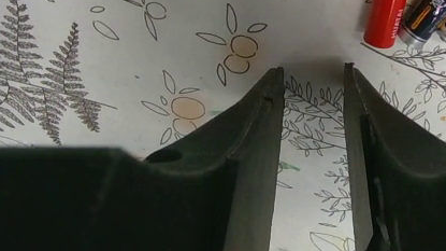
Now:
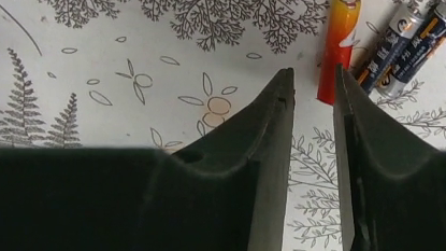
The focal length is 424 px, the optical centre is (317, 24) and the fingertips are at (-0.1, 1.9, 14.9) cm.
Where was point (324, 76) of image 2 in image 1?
[373, 15]
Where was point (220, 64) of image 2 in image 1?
out of view
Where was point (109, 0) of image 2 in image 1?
out of view
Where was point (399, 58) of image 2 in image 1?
out of view
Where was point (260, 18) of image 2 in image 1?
out of view
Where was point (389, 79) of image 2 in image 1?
out of view
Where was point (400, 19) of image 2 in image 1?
out of view
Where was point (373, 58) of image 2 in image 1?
out of view
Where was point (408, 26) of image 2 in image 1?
out of view
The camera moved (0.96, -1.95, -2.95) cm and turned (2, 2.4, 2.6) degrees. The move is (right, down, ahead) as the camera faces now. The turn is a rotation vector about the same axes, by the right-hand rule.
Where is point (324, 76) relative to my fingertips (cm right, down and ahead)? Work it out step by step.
In image 1: (373, 15)
Lens distortion: small
Without the rotation = (373, 15) rotated by (-2, -2.4, -2.6) degrees = (355, 28)
Shift in y = 28 - 76 = -48 px
Pixels from centre = 28 - 24 = 4 px
Depth = (focal length × move down - pixels from centre × move ahead) / shift = (424 × (-1.95) - 4 × (-2.95)) / (-48) = (-826.8 - (-11.8)) / (-48) = -815 / (-48) = 17.0 cm
Right of the camera = (x - centre x) × depth / focal length = (324 - 317) × 17.0 / 424 = 0.3 cm
Down from the camera = (y - centre y) × depth / focal length = (76 - 24) × 17.0 / 424 = 2.1 cm
Offset = (right, down, depth) - fingertips = (0.3, 2.1, 17.0) - (-0.1, 1.9, 14.9) = (0.4, 0.2, 2.1) cm
Between the fingers? maybe
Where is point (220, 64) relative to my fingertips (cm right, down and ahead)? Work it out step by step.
In image 1: out of view, so can't triangulate
Depth by eye ≈ 16.6 cm
Right of the camera = (x - centre x) × depth / focal length = (220 - 317) × 16.6 / 424 = -3.8 cm
Down from the camera = (y - centre y) × depth / focal length = (64 - 24) × 16.6 / 424 = 1.6 cm
Offset = (right, down, depth) - fingertips = (-3.8, 1.6, 16.6) - (-0.1, 1.9, 14.9) = (-3.7, -0.3, 1.7) cm
Between the fingers? maybe
